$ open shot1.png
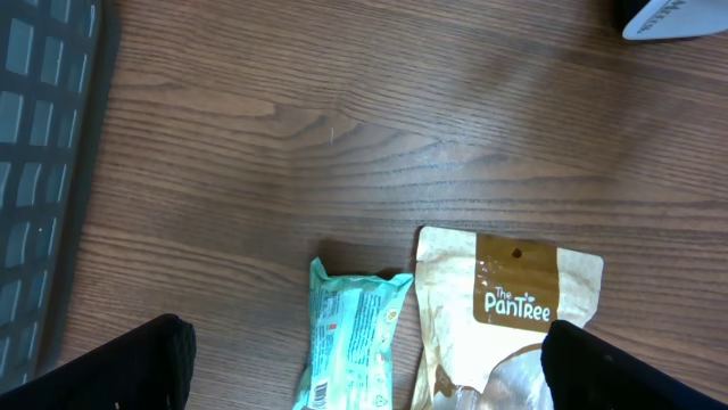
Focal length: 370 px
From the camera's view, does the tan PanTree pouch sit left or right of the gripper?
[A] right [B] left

[A] right

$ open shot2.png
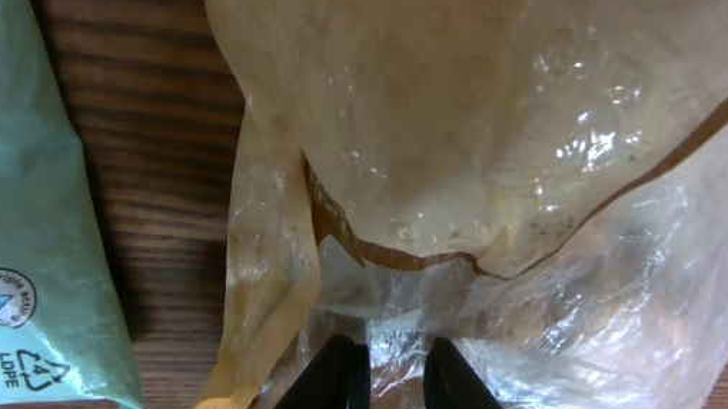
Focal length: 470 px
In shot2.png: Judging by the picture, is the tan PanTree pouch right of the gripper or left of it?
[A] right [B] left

[A] right

